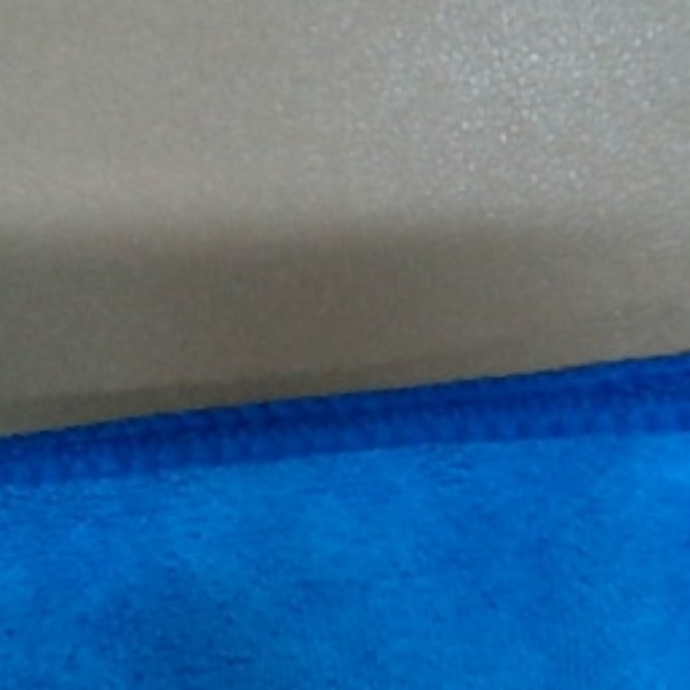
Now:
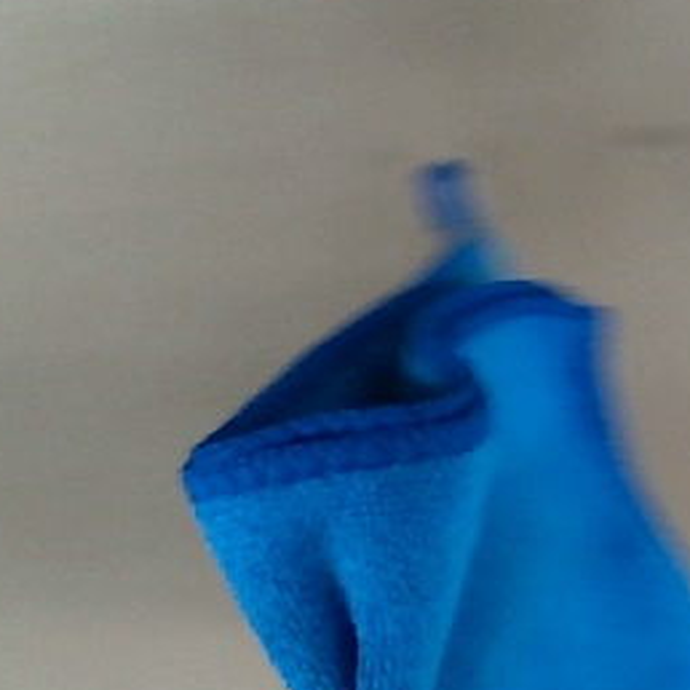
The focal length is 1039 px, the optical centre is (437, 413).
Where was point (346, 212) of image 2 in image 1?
out of view
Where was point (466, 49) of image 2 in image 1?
out of view
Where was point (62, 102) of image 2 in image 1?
out of view
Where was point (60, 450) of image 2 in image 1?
out of view
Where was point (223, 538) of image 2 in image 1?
moved
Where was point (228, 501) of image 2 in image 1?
moved
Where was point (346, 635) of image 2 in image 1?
moved
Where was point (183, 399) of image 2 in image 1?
out of view
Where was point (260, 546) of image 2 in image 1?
moved
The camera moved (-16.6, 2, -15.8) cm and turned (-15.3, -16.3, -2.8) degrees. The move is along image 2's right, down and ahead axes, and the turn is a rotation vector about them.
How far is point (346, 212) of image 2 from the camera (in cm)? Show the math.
In image 1: out of view, so can't triangulate
Depth by eye ≈ 35.8 cm
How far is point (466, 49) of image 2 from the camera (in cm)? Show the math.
In image 1: out of view, so can't triangulate
Depth by eye ≈ 32.3 cm
